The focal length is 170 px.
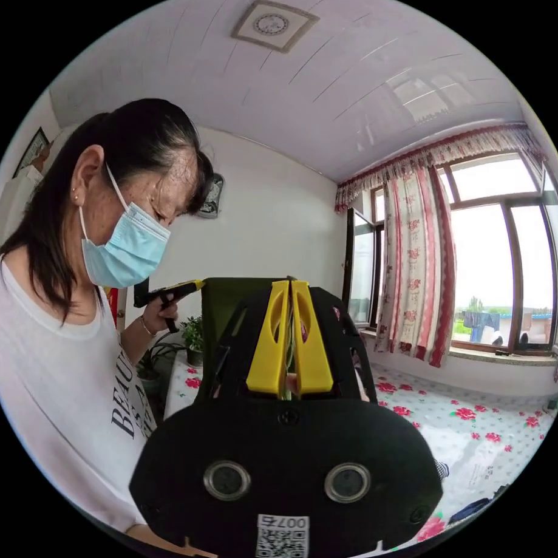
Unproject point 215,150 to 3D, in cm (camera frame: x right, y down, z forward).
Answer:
(-100.9, -203.3, 215.8)

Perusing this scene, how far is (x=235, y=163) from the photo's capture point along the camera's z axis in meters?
2.287

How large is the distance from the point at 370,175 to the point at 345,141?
74.7 centimetres

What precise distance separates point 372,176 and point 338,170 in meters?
0.675

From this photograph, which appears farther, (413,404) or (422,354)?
(422,354)

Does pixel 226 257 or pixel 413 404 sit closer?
pixel 413 404

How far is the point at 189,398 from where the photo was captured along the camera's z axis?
1.068m

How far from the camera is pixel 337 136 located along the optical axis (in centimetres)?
201.8

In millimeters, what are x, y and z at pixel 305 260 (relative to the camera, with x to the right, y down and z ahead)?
(428, -294, 2719)

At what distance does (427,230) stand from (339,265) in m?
1.634

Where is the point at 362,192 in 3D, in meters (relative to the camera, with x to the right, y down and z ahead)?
(1.484, -1.573, 2.641)

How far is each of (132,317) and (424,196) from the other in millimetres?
4080

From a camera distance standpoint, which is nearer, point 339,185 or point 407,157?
point 407,157

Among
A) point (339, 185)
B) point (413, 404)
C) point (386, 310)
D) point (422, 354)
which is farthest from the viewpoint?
point (339, 185)

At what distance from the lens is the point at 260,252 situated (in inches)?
94.91

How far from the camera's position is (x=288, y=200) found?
8.644 feet

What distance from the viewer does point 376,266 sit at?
259.5 centimetres

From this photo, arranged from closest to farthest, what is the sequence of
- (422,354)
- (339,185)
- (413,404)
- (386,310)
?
(413,404) → (422,354) → (386,310) → (339,185)

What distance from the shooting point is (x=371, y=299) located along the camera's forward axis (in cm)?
258.6

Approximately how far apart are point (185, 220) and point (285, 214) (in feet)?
4.835

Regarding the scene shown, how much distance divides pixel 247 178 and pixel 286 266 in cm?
150.1

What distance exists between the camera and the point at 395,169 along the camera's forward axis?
1961 millimetres

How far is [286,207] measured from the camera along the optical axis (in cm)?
261.4
